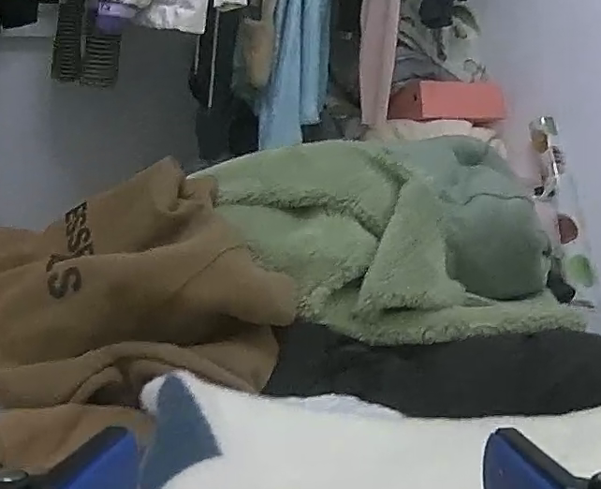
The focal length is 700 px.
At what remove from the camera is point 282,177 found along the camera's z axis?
0.94 m

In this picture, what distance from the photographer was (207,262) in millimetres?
729

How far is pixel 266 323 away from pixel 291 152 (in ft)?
1.03

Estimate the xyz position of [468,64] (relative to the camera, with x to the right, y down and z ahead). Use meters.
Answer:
(0.597, -0.649, 2.408)

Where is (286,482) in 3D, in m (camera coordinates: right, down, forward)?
(-0.010, 0.164, 0.466)

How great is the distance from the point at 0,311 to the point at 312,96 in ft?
4.45

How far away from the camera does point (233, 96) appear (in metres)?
1.98

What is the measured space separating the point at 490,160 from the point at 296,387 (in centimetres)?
49.3

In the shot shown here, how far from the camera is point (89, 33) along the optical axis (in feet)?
7.03

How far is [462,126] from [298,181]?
1433 mm

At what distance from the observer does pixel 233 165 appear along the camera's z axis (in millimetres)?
991

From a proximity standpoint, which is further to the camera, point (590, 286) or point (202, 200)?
point (590, 286)

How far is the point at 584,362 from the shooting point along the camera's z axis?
727mm

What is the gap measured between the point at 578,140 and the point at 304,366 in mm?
1691

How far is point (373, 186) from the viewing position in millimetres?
937

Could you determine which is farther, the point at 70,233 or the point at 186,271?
the point at 70,233

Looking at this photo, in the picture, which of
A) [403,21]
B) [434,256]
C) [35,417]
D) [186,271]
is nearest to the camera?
[35,417]

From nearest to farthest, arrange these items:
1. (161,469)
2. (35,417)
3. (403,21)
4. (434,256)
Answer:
(161,469) → (35,417) → (434,256) → (403,21)

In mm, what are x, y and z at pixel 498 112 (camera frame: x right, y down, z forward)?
(681, -460, 2334)

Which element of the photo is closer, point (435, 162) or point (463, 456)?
point (463, 456)

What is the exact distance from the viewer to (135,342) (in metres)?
0.67

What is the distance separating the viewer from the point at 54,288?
716mm

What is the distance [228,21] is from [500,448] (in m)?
1.83
